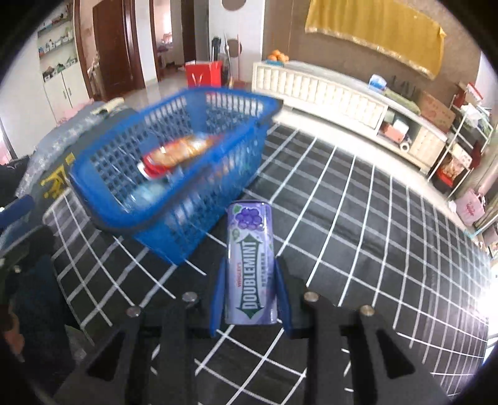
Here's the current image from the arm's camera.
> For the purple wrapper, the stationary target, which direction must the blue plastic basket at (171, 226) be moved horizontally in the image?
right
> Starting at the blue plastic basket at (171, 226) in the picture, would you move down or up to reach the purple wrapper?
down
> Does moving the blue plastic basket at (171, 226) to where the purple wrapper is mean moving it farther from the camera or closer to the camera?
closer
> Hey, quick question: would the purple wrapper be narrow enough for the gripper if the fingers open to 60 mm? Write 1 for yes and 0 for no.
1
